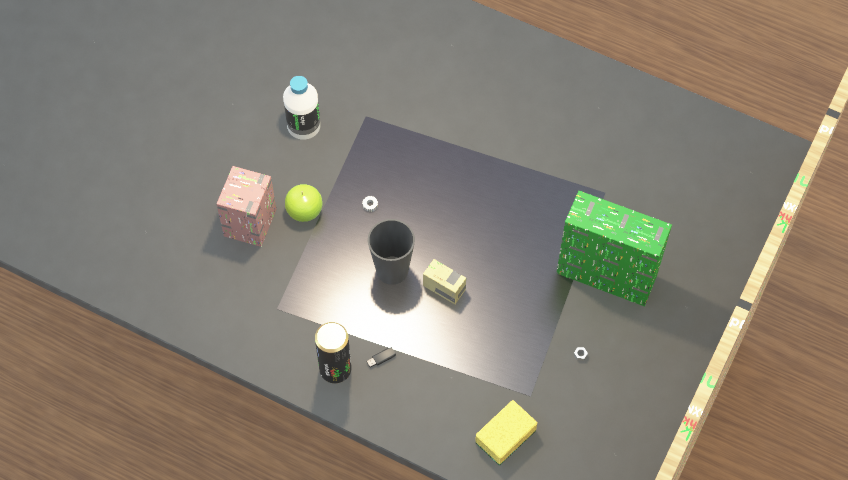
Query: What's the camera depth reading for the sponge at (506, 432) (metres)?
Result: 2.52 metres
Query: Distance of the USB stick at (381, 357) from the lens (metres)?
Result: 2.61 metres
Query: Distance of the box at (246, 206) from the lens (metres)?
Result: 2.62 metres
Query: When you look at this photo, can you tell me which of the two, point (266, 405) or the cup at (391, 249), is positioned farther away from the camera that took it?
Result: point (266, 405)
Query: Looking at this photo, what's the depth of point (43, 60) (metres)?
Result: 2.89 metres
